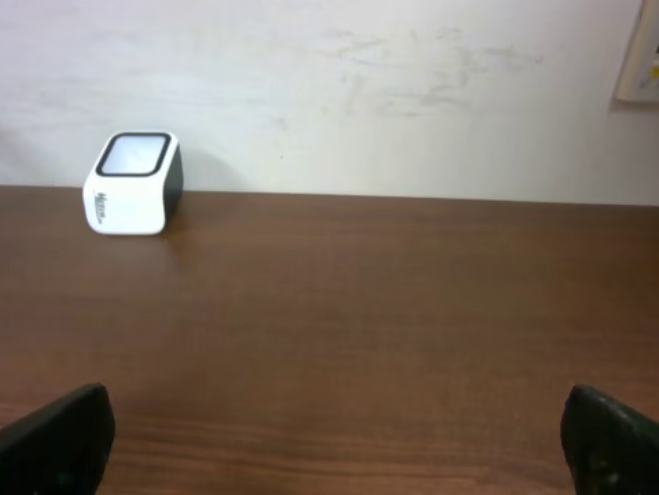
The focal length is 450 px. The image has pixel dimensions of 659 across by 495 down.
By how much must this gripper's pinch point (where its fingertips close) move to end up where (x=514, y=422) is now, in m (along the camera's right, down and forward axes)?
(0.125, 0.084, 0.205)

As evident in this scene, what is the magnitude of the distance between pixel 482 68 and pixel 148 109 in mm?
431

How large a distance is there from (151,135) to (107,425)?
528mm

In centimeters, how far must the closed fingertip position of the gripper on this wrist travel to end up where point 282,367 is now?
25.5

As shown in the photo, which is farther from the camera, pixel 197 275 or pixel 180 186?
pixel 180 186

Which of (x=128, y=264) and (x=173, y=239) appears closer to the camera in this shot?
(x=128, y=264)

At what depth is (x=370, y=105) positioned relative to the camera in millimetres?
571

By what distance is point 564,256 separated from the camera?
49.7 cm

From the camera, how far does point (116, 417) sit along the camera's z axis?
0.30 metres

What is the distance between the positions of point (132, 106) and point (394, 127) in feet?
1.14

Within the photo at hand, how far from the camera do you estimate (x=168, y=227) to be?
0.54 meters

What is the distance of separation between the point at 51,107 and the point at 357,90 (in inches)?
16.12

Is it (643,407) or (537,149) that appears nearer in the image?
(643,407)

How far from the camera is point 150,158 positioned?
52.8 cm

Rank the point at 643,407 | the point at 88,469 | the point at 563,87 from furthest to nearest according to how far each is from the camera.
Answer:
the point at 563,87 > the point at 643,407 > the point at 88,469

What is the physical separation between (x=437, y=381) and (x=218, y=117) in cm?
43.8

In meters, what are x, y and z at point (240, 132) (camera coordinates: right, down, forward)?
(-0.119, -0.154, 0.599)

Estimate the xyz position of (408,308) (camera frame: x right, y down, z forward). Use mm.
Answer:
(72, 56, 408)

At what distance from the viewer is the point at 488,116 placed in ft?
1.87

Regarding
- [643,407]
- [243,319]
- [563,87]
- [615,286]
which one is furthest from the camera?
[563,87]

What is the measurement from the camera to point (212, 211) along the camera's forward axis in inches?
22.91

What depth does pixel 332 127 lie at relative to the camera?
0.59 m

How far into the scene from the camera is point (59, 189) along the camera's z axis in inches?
25.14

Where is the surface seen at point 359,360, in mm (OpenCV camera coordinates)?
(23, 88, 348)

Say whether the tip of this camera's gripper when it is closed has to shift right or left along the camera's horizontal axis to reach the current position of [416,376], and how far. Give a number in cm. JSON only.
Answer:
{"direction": "right", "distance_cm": 6.6}

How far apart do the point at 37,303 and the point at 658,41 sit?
71.5cm

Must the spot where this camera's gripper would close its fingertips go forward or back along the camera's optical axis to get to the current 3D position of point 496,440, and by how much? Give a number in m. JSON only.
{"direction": "forward", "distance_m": 0.192}
